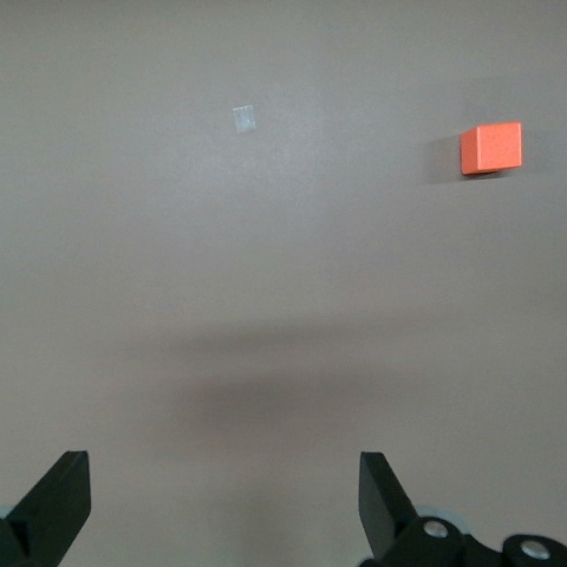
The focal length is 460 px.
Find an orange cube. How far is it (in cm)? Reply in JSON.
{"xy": [491, 147], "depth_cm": 51.7}
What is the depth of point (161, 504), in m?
0.646
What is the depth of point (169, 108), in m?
0.567
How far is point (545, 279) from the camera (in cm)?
57.9
